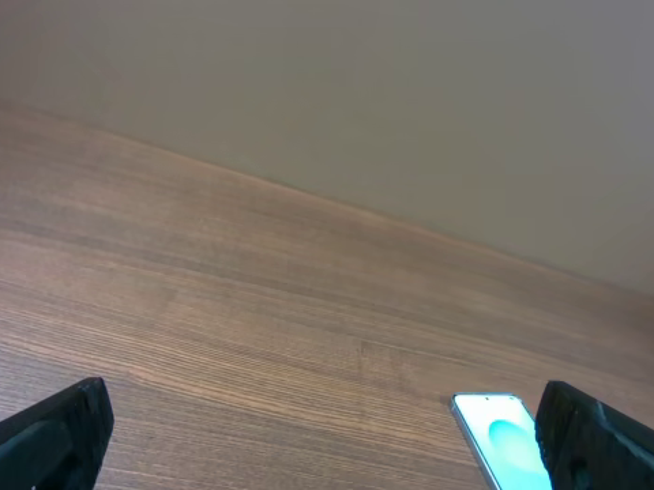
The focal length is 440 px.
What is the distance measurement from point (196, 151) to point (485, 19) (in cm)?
39.8

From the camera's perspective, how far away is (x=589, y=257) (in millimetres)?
668

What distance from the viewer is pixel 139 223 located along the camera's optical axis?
438 mm

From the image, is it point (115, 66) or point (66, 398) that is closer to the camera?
point (66, 398)

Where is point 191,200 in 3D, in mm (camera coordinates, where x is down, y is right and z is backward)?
(-51, -155, -506)

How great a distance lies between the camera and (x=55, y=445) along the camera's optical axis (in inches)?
2.95

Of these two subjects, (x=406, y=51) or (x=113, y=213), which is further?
(x=406, y=51)

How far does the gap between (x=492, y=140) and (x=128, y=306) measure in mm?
480

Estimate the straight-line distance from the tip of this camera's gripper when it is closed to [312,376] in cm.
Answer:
25.2

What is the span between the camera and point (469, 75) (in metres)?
0.542

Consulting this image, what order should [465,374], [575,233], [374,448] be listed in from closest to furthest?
[374,448] → [465,374] → [575,233]

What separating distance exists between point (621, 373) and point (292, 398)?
1.278ft

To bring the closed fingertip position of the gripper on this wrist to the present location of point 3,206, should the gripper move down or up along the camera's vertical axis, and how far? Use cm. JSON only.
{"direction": "up", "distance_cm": 6.9}

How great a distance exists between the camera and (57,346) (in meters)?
0.290

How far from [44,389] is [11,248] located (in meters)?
0.150

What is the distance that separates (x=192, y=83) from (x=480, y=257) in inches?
17.78

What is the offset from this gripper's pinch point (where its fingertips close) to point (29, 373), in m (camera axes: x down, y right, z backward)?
(0.044, -0.181, -0.173)

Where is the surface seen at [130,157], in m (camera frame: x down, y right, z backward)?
(-0.109, -0.245, -0.550)

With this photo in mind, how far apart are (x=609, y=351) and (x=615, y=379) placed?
56 mm

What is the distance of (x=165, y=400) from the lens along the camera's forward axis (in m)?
0.281

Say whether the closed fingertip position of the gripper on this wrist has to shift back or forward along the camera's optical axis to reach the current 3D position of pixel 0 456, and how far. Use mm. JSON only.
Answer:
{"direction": "back", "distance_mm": 32}

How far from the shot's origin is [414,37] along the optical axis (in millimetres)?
522

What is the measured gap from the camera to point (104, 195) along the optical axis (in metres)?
0.460

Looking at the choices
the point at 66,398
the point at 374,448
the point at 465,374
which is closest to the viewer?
the point at 66,398

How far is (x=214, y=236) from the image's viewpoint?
18.15 inches

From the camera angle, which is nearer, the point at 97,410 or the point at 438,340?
the point at 97,410

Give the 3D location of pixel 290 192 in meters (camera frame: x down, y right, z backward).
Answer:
(-0.072, -0.050, -0.613)
